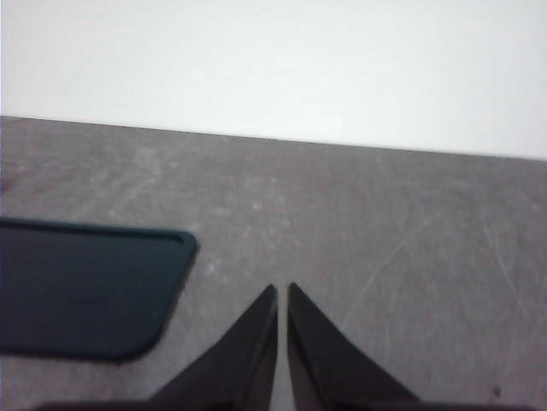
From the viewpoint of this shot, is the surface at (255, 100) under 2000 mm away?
yes

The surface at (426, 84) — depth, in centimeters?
67.1 cm

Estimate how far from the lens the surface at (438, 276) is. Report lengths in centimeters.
37.5 cm

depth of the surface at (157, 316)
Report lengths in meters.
0.297 m

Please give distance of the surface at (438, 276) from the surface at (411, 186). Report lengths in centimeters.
22.4 cm

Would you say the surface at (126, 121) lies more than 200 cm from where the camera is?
no

